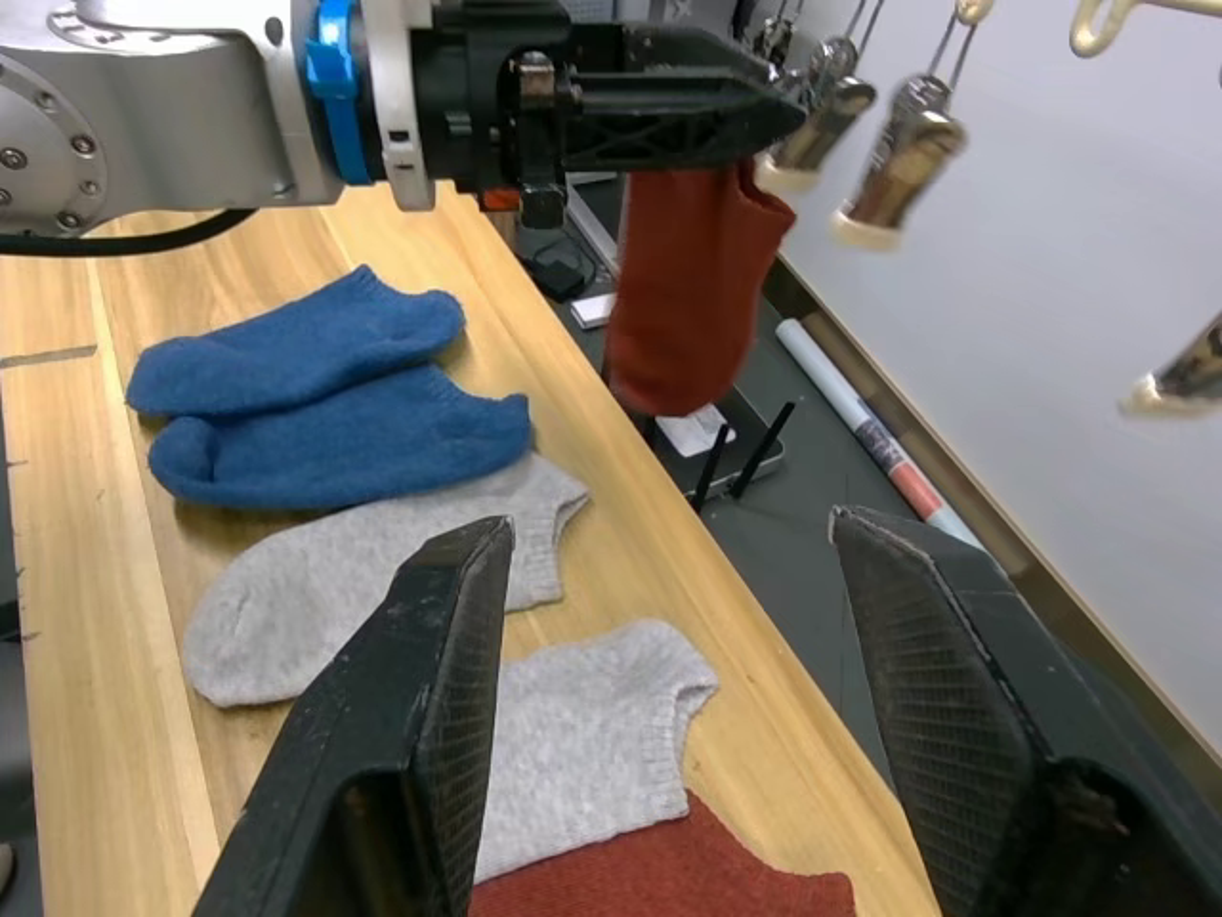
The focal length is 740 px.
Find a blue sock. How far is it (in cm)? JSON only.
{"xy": [358, 329], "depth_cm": 44.0}
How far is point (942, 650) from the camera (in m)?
0.071
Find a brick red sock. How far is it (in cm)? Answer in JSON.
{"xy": [684, 868], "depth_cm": 26.8}
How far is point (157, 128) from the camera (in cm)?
20.0
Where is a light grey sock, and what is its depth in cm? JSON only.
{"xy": [596, 715], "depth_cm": 30.1}
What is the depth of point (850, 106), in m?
0.233
